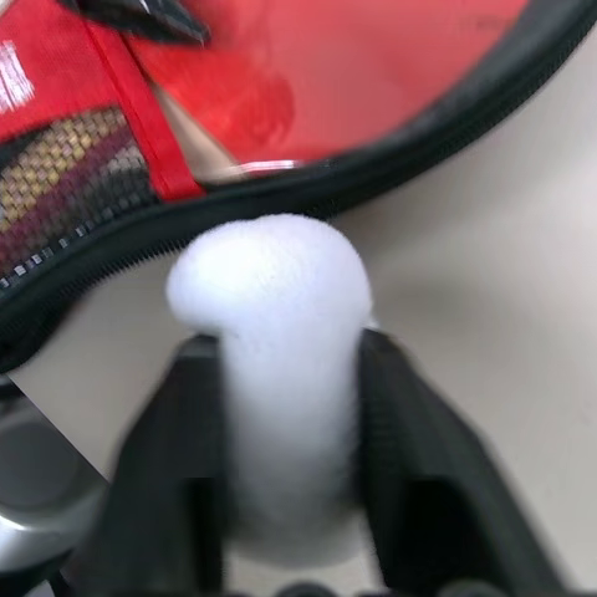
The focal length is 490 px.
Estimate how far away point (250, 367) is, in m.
0.072
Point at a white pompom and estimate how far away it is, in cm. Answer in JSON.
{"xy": [276, 285], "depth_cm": 7.3}
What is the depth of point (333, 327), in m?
0.074
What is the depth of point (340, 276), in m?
0.076
